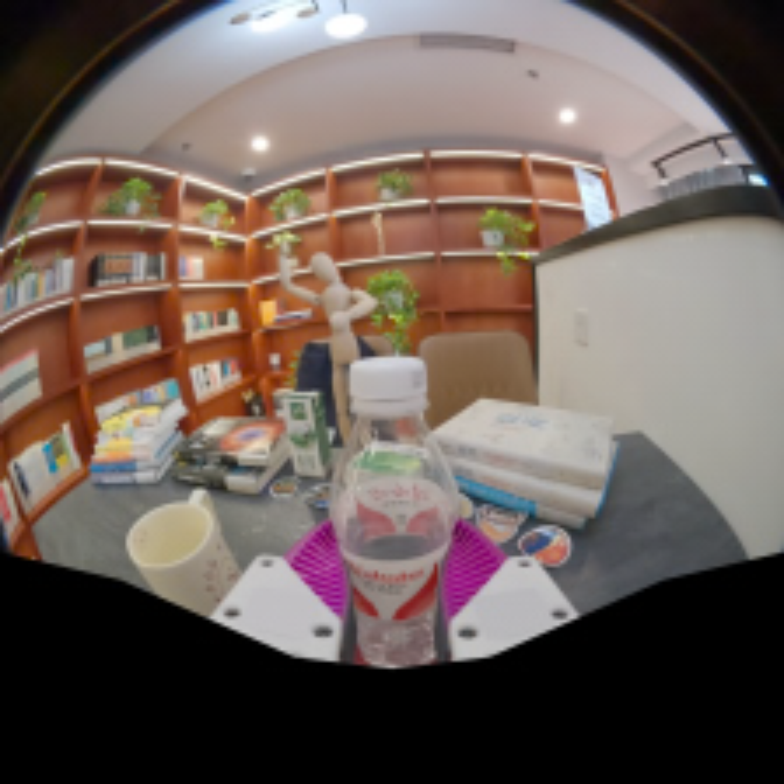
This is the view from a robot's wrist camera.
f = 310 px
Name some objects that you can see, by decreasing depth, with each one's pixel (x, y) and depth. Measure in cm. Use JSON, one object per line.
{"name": "green potted plant", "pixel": [397, 299], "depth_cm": 216.9}
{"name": "wooden bookshelf", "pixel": [411, 211], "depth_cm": 209.9}
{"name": "green potted plant", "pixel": [288, 204], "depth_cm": 206.3}
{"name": "green potted plant", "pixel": [393, 183], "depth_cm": 192.7}
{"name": "green potted plant", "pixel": [505, 232], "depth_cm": 186.2}
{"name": "brown chair", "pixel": [463, 369], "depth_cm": 97.7}
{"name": "stacked book", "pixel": [229, 453], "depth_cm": 45.2}
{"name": "green white box", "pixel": [302, 411], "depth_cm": 43.3}
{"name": "wooden mannequin figure", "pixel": [337, 299], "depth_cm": 37.2}
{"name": "thick white book", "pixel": [565, 446], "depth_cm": 32.0}
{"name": "stacked book", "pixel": [554, 467], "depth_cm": 29.6}
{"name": "round sticker", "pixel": [547, 544], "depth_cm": 26.6}
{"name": "white mug", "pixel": [180, 551], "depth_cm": 20.1}

